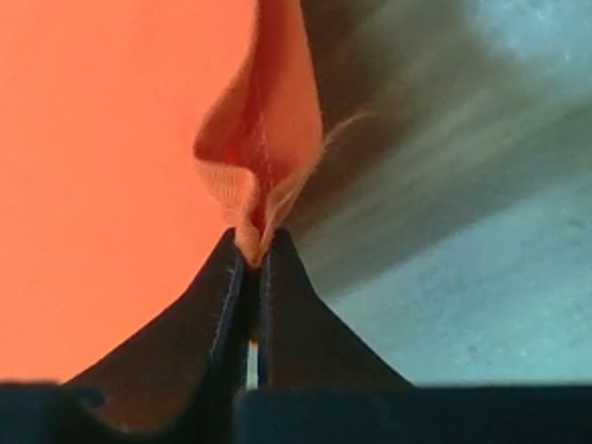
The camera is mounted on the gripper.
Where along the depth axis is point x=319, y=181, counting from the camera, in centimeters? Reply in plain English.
Close to 21.9 cm.
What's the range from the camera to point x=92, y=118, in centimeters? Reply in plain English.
Maybe 25.1 cm.
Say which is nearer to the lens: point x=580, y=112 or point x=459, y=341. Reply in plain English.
Point x=580, y=112 is the nearer one.
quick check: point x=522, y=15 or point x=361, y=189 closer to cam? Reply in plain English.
Going with point x=522, y=15.
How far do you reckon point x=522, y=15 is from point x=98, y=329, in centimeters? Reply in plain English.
I get 18.2 cm.
